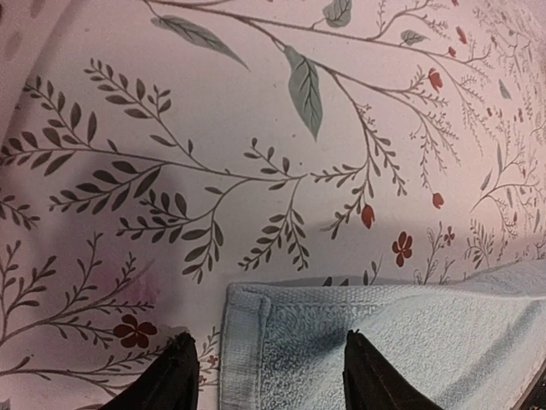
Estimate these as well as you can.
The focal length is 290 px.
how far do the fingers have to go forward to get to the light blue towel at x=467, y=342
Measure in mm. 41 mm
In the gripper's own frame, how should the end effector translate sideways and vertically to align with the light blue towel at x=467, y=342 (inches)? right by 6 in; down by 3 in
